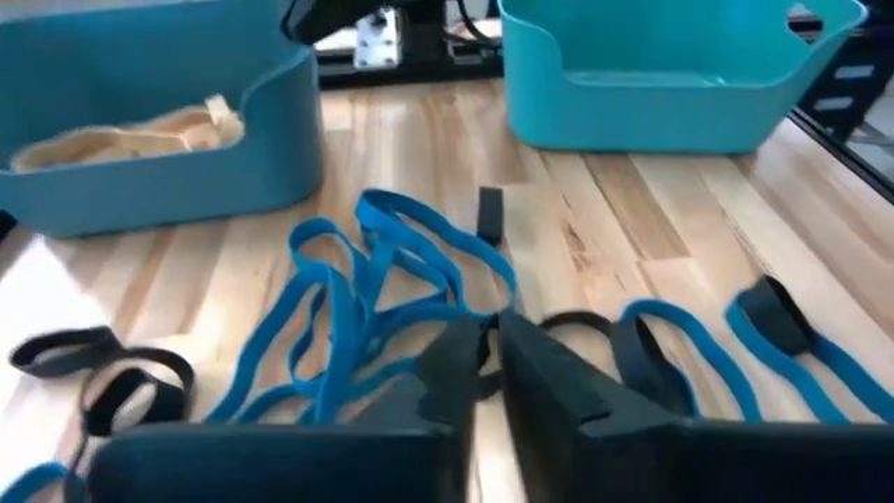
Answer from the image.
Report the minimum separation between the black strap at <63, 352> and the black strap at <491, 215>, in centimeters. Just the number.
24.3
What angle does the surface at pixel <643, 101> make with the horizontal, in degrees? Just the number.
82
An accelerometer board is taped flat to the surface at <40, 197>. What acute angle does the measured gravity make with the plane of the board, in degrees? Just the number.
11
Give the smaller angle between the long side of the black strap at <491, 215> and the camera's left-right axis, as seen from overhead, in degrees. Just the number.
86
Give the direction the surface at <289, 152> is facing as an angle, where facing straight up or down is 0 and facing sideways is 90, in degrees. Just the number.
81
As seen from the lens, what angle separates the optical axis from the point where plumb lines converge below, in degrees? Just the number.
44
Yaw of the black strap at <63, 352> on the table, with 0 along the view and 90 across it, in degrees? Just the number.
75
